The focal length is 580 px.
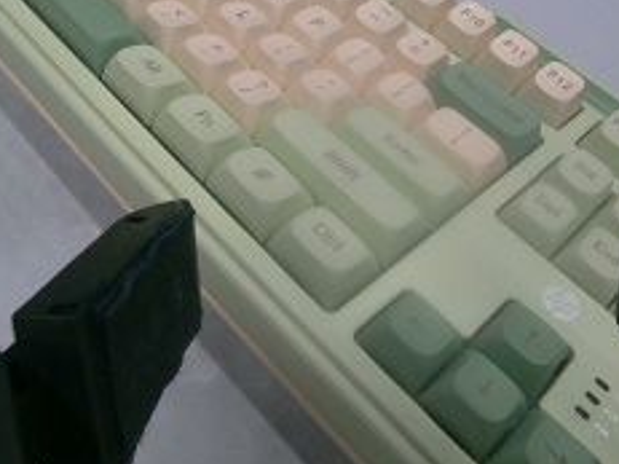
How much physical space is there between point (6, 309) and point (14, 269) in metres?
0.011

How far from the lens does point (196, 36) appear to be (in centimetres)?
17.2

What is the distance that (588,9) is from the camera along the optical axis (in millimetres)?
306

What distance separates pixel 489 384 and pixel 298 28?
123 millimetres

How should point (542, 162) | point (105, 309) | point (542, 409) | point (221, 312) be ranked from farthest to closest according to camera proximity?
point (542, 162) → point (221, 312) → point (542, 409) → point (105, 309)

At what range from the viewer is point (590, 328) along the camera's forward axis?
0.141 metres

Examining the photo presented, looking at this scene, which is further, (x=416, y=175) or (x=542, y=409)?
(x=416, y=175)

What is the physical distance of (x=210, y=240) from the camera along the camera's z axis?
14.3 cm

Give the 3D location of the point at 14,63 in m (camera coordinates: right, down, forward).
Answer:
(-0.086, -0.050, 0.177)

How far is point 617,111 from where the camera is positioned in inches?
6.92

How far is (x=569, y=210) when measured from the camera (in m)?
0.155

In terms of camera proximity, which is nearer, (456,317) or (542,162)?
(456,317)

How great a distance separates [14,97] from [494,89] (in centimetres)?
14.7

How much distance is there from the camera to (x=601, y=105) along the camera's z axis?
0.192 metres

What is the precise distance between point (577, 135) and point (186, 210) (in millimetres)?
141

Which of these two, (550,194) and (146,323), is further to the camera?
(550,194)

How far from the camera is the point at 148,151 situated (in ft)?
0.501

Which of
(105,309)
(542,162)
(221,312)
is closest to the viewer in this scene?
(105,309)

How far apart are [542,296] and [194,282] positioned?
0.092m

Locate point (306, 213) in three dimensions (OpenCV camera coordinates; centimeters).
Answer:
(0.0, -0.5, 14.0)

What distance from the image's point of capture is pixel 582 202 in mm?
159

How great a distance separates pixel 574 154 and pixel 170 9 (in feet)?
0.421

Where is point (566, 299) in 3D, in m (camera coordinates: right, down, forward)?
(0.066, 0.017, 0.145)
